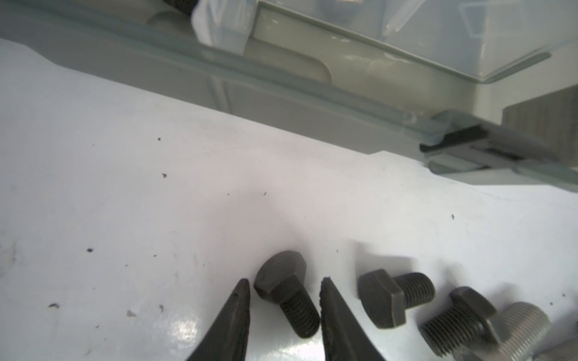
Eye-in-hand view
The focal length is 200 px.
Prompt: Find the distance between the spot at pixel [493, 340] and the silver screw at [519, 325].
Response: 0.026 metres

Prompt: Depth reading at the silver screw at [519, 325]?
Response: 0.107 metres

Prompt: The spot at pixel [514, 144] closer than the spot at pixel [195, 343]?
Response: yep

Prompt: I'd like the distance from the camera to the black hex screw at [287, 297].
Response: 0.086 metres

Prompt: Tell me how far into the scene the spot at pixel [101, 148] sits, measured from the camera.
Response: 0.096 metres

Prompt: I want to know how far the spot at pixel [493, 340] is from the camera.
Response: 0.097 metres

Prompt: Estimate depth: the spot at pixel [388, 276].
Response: 0.096 metres

